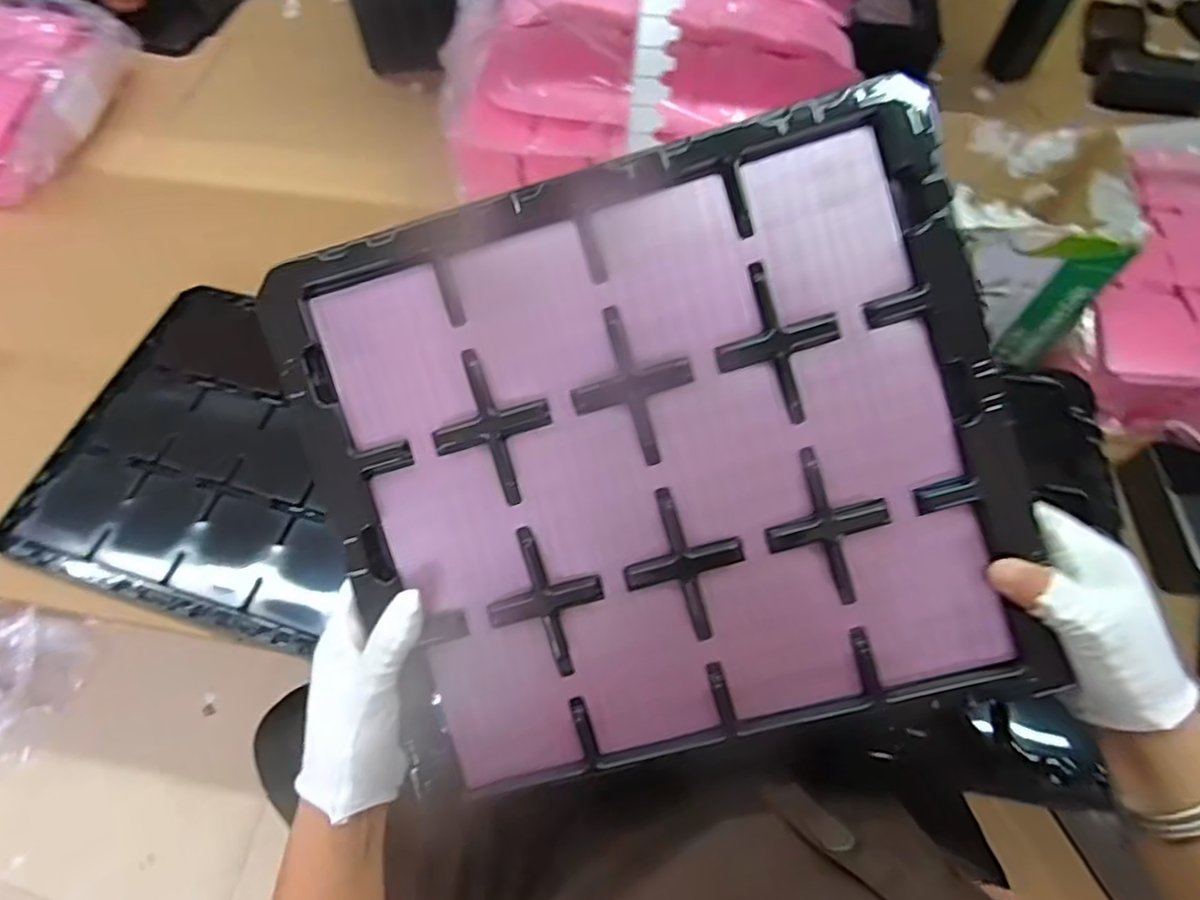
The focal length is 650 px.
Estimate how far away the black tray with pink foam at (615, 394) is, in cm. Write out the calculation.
Opposite edges: (342, 548), (1000, 378)
True span ~ 37.8 cm
Apparent span = sqrt((1000 - 342)**2 + (548 - 378)**2) = 680 px
Depth = focal length * true span / apparent span = 650 * 37.8 / 680 = 36.1 cm
